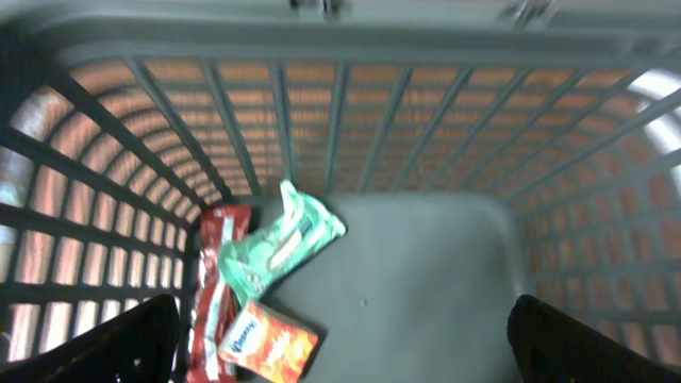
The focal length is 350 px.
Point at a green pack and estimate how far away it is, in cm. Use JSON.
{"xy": [259, 259], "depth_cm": 32.0}
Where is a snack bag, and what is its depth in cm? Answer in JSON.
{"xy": [268, 345], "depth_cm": 30.4}
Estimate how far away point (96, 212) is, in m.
0.222
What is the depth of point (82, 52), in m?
0.166
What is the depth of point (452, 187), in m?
0.374
